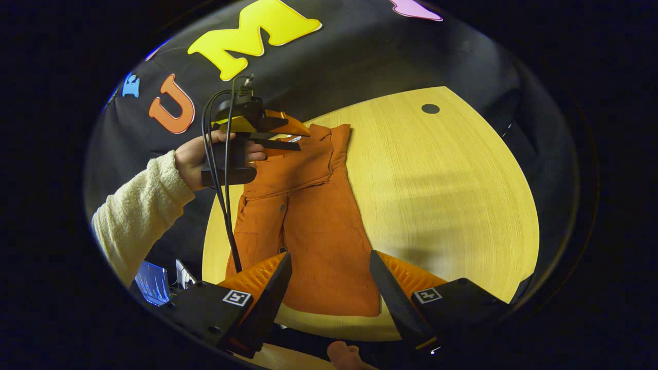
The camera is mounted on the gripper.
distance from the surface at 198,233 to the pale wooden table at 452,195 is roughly 1402 mm
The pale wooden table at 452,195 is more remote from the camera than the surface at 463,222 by 35 mm.
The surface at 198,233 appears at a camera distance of 893 mm.
